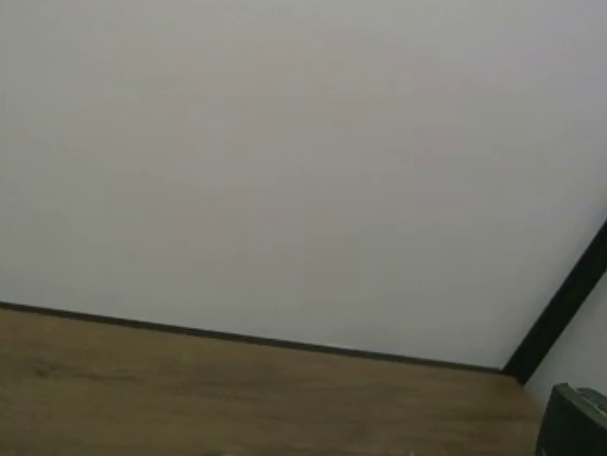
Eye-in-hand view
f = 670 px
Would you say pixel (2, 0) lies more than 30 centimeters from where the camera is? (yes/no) Yes.
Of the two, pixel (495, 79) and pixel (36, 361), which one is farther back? Pixel (495, 79).
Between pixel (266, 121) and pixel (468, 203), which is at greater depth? Pixel (468, 203).
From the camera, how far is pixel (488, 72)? 82.0 centimeters.
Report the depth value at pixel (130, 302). 80.4 centimeters.
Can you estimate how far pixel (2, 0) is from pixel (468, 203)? 62.8 centimeters.
